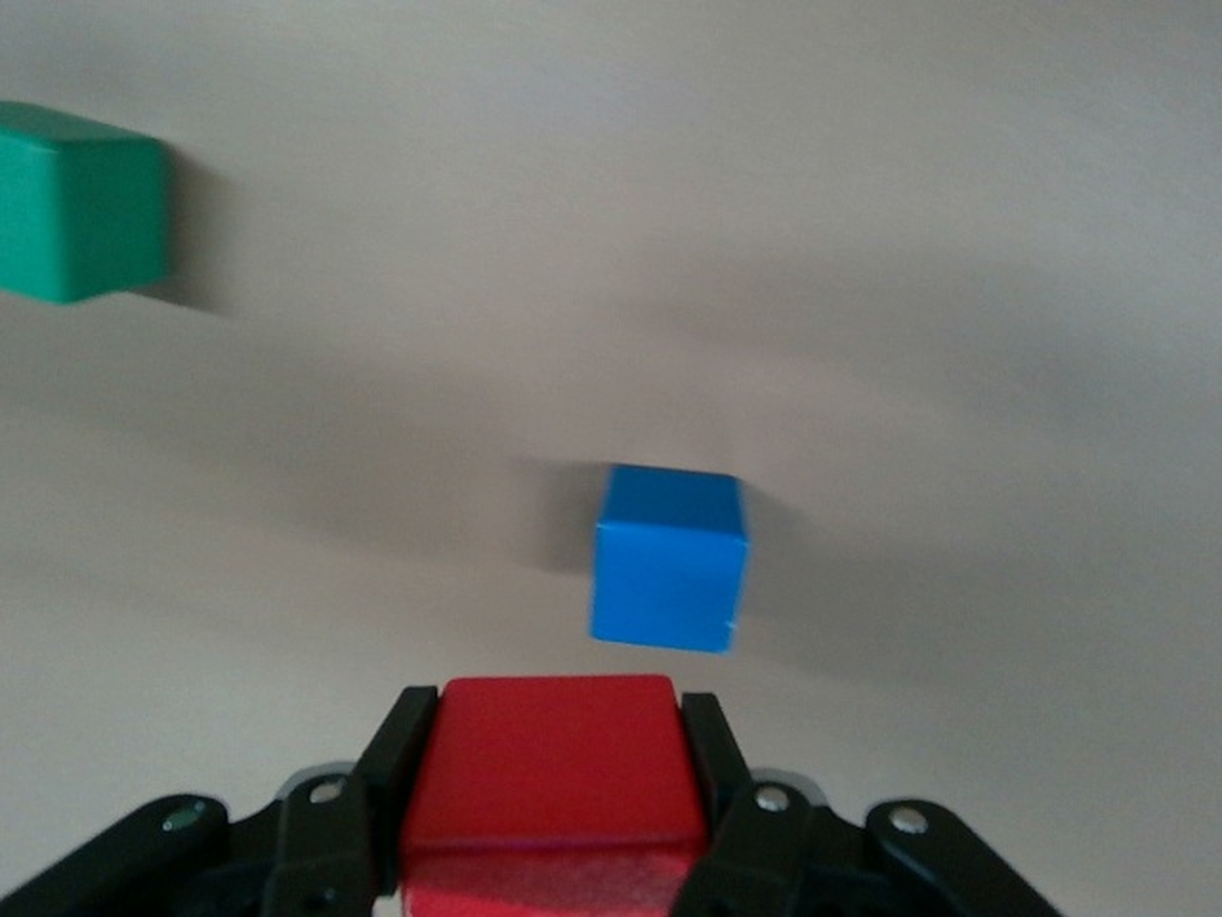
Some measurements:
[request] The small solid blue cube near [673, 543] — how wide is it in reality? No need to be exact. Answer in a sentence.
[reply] My estimate is 0.05 m.
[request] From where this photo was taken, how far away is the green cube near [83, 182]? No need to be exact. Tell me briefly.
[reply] 0.23 m.
